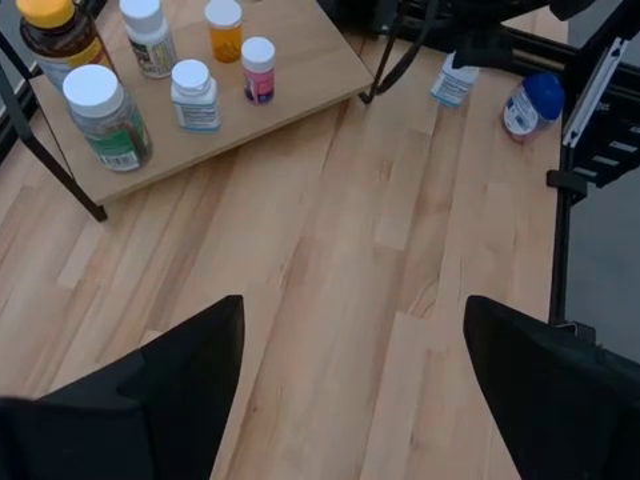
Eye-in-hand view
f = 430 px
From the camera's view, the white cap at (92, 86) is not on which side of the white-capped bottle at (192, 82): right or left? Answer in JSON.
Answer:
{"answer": "right"}
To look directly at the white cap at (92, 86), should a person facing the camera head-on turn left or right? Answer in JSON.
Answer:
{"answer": "right"}
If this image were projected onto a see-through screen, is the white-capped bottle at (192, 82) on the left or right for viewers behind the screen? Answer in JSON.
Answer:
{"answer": "right"}
